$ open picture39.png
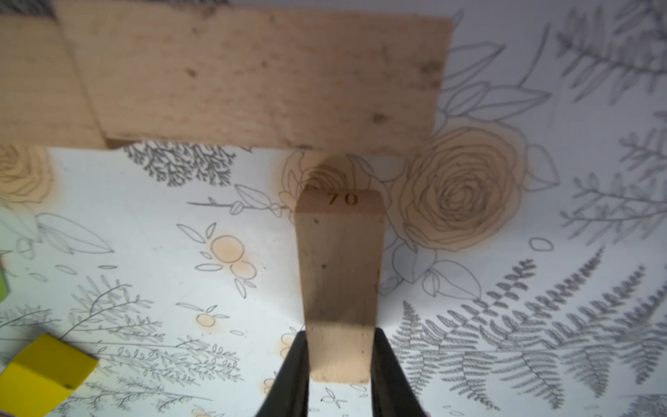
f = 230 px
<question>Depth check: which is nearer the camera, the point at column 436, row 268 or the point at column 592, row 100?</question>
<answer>the point at column 592, row 100</answer>
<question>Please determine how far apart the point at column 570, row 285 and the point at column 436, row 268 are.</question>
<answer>5.2 centimeters</answer>
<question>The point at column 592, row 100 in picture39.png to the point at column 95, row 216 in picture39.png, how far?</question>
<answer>16.0 centimeters</answer>
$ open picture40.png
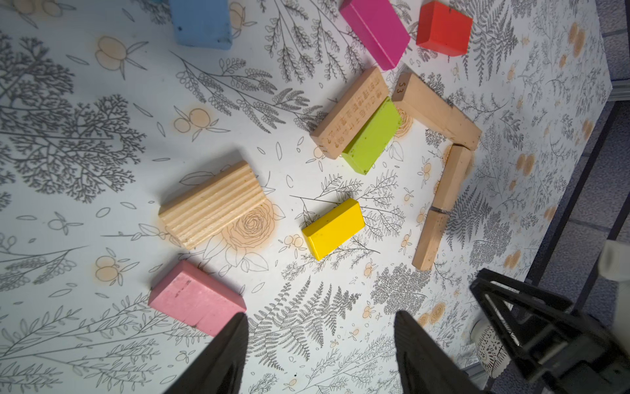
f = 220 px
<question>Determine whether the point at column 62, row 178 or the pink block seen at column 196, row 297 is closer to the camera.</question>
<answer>the point at column 62, row 178</answer>
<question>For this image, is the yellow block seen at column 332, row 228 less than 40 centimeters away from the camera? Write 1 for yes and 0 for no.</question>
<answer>1</answer>
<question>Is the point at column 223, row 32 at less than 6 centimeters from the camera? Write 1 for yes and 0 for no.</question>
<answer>0</answer>
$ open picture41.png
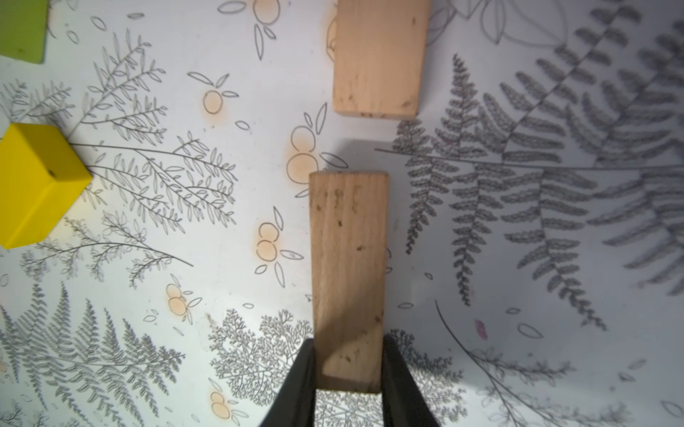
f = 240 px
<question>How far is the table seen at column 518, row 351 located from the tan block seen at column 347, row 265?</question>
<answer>7.1 centimeters</answer>
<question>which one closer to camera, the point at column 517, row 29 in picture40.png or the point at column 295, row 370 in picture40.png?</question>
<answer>the point at column 295, row 370 in picture40.png</answer>
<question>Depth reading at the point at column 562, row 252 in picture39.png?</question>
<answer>8.2 centimeters</answer>
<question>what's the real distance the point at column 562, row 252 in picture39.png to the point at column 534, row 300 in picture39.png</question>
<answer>2.3 centimeters</answer>
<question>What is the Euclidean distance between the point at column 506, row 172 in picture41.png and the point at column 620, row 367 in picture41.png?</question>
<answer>7.6 centimeters</answer>
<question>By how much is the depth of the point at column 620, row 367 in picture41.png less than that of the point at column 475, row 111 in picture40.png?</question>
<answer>20.0 centimeters</answer>
